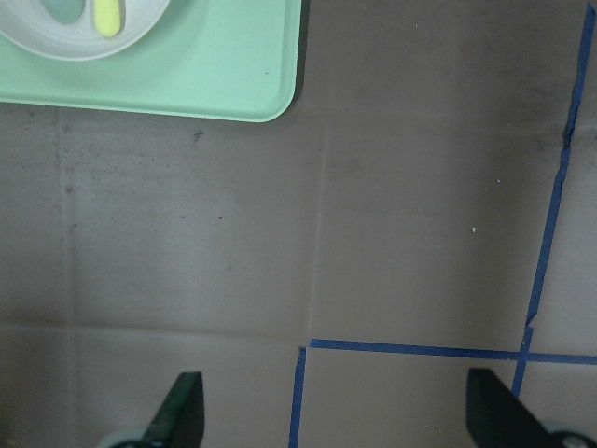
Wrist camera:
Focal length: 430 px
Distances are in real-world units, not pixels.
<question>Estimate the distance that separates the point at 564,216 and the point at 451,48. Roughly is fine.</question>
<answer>Around 20 cm, point to point.</answer>
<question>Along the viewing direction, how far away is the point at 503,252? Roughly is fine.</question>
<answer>Approximately 44 cm.</answer>
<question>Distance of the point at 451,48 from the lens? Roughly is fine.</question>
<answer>Maybe 40 cm.</answer>
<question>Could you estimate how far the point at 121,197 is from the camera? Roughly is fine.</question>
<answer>It's 42 cm away.</answer>
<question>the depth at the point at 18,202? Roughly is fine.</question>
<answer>Roughly 42 cm.</answer>
